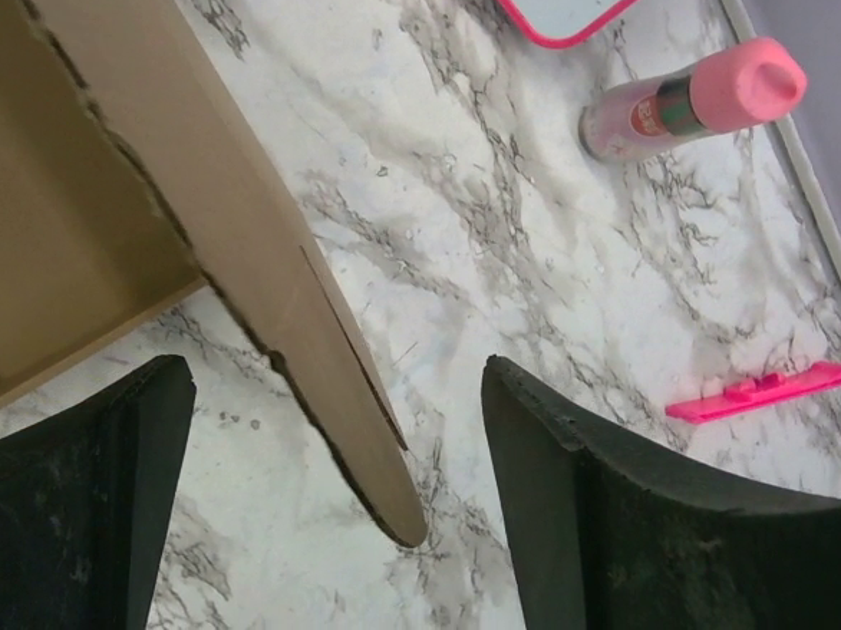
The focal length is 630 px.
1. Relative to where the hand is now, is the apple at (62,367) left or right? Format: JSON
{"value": null}
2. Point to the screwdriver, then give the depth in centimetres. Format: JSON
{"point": null, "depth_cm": null}
